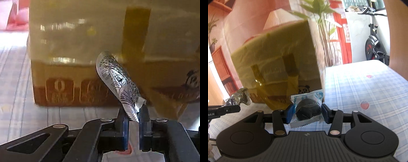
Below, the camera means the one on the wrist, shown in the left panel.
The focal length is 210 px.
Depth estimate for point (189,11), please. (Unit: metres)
It's about 0.239m away.
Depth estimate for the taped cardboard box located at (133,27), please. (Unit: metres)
It's about 0.241m away.
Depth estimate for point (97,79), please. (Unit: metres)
It's about 0.283m away.
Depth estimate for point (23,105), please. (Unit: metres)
It's about 0.309m away.
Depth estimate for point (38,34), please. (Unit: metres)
It's about 0.233m away.
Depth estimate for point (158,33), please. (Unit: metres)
It's about 0.251m away.
